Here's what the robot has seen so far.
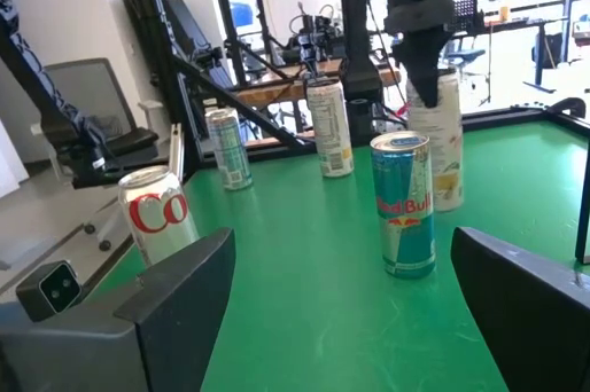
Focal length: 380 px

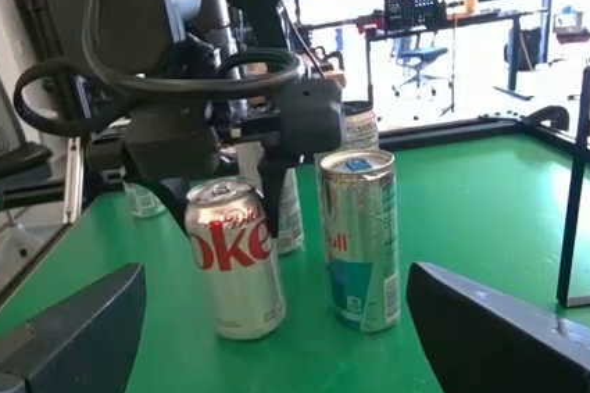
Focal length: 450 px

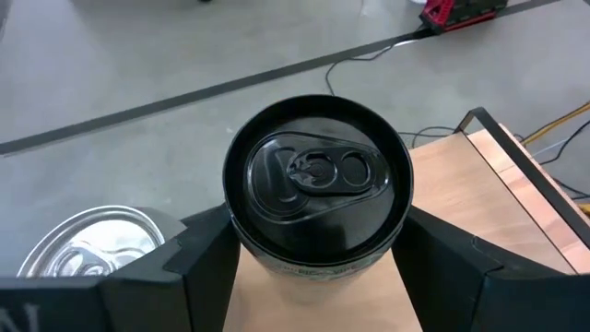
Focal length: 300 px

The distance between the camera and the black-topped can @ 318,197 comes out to 0.086 m.
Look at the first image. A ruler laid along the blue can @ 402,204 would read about 0.143 m.
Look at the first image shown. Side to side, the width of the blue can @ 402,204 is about 0.049 m.
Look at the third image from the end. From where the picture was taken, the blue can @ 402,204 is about 0.331 m away.
